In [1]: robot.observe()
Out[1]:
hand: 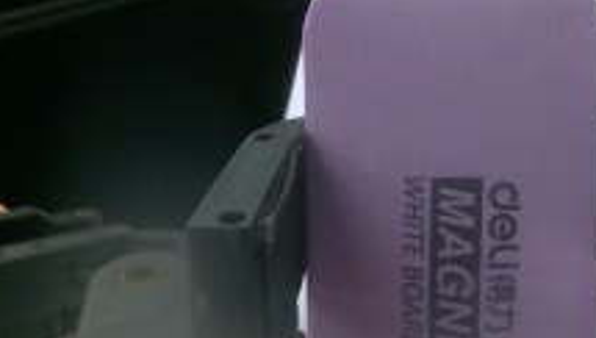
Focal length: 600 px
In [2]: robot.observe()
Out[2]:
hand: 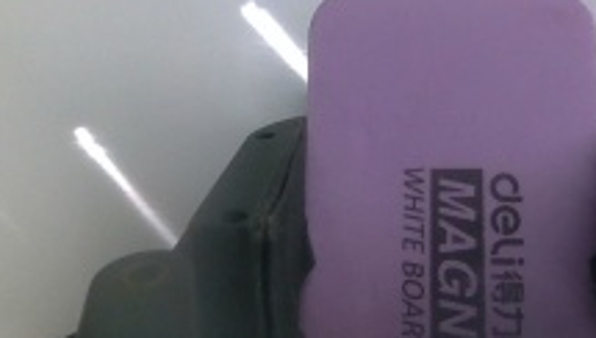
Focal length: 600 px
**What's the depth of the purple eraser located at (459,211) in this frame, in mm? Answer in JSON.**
{"result_mm": 84}

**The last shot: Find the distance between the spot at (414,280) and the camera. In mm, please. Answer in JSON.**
{"result_mm": 85}

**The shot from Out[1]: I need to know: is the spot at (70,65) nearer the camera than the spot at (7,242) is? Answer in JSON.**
{"result": false}

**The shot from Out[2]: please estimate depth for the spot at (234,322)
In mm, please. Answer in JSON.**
{"result_mm": 73}

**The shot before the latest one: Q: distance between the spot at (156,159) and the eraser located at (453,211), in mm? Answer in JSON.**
{"result_mm": 1253}

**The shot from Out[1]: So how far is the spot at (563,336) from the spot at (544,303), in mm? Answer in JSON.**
{"result_mm": 5}

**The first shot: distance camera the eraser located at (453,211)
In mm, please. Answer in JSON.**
{"result_mm": 84}

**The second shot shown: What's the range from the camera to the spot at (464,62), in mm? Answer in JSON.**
{"result_mm": 85}

